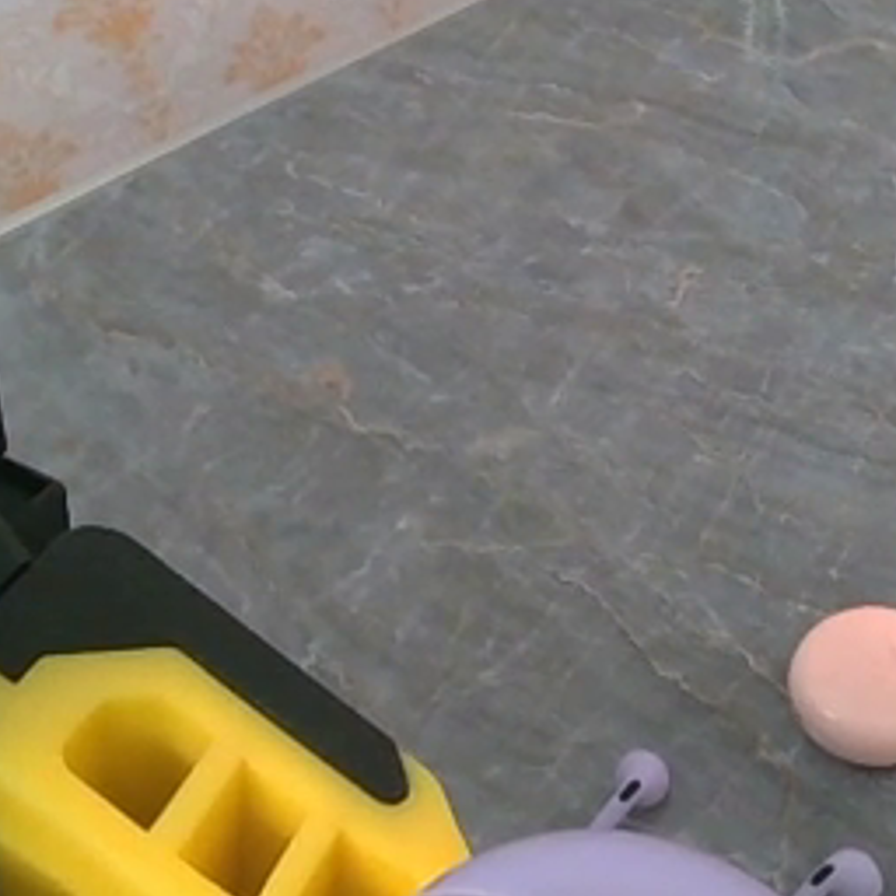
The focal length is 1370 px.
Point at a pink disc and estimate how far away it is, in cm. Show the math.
Pixel: (876, 684)
Opposite edges: (875, 607), (875, 768)
Size in pixels = 768 - 607 = 161 px
Physical size: about 4.8 cm
Depth = focal length * physical size / size in pixels = 1370 * 4.8 / 161 = 40.8 cm
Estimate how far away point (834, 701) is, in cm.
39.1
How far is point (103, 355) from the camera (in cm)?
53.9
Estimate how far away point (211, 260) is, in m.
0.570
